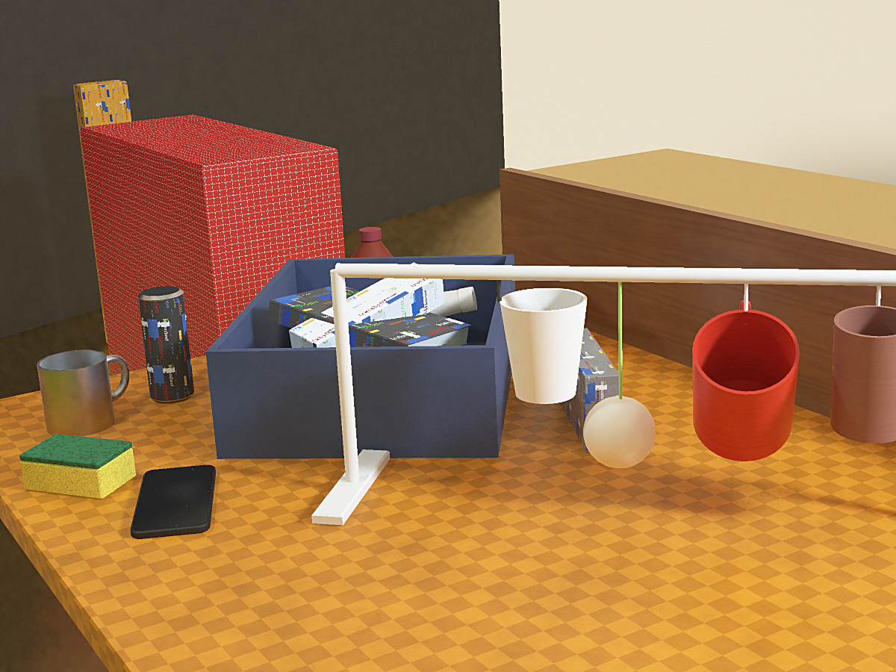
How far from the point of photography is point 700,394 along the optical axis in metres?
1.13

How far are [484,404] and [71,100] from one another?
11.743 ft

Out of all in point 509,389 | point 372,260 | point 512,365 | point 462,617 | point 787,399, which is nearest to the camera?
point 462,617

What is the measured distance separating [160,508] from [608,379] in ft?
1.52

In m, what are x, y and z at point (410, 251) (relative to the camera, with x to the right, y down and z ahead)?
(-0.157, -0.353, 5.384)

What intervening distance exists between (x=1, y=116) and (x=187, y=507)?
342.6 cm

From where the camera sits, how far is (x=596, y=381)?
4.333ft

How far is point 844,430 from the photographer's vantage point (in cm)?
109.8

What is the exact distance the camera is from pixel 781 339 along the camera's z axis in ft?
3.71

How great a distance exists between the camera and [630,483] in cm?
126.5

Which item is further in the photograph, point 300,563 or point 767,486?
point 767,486

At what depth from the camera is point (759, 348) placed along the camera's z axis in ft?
3.83

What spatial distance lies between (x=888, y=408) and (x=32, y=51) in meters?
3.87

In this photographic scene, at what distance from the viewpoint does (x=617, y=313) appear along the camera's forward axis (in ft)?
5.74

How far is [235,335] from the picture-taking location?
4.656ft

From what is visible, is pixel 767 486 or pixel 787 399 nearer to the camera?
pixel 787 399

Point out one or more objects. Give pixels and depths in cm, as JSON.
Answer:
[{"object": "ball", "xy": [619, 431], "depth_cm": 116.2}, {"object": "sponge", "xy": [78, 466], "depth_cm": 128.2}]

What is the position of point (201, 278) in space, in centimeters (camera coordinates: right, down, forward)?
(-49.8, -11.6, 261.4)
